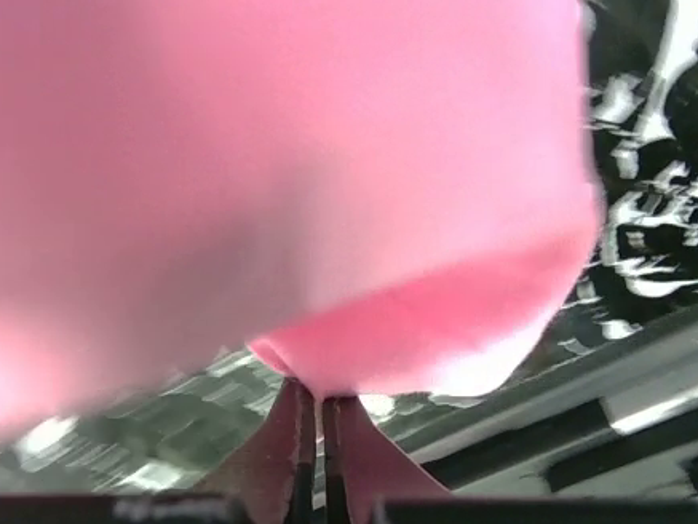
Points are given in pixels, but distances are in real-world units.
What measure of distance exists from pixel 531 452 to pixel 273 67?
171 mm

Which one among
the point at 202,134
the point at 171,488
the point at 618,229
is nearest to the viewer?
the point at 202,134

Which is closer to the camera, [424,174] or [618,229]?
[424,174]

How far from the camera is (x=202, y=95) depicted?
0.309ft

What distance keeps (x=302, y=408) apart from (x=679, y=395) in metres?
0.14

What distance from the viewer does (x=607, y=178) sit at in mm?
131

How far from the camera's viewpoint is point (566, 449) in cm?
21.2

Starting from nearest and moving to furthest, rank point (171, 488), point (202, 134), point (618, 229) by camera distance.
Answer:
point (202, 134), point (618, 229), point (171, 488)

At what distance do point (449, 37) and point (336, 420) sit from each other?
66 mm

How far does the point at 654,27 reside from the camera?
4.33 inches

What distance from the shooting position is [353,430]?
0.10 metres

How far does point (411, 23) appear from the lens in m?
0.10

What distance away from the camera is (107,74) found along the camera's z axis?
9.0cm

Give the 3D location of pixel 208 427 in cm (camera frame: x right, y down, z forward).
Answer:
(-4.2, 4.9, 18.2)

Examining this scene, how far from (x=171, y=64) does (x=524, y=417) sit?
167 mm

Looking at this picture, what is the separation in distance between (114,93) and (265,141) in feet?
0.08

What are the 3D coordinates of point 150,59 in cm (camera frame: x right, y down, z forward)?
(-2.8, -2.9, 9.0)

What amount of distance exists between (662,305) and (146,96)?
13.6cm

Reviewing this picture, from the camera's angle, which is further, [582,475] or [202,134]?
[582,475]

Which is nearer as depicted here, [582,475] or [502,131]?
[502,131]

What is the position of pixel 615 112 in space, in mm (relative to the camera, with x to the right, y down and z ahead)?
(50, -28, 121)

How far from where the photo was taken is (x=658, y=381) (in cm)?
19.9

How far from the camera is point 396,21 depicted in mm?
94
